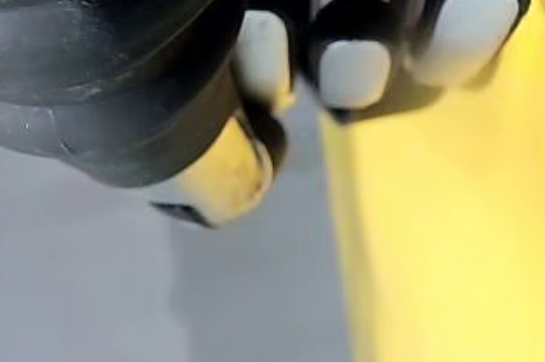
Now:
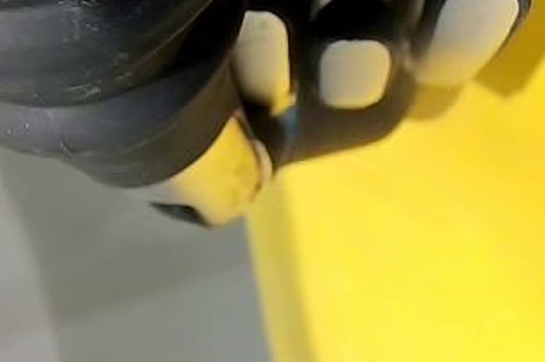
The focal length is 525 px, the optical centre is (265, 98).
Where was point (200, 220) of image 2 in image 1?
on the gripper
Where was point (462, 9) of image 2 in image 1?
moved
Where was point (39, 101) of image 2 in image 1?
on the gripper
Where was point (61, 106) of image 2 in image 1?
on the gripper
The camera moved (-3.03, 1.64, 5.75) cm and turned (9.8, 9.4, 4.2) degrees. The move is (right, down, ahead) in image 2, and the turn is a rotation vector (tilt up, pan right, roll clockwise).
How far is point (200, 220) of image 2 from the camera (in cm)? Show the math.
Same point in image 1: it moves with the camera, so can't triangulate
Depth: about 10.9 cm
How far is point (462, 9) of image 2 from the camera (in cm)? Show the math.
Same point in image 1: it moved, so can't triangulate
Depth: about 10.2 cm
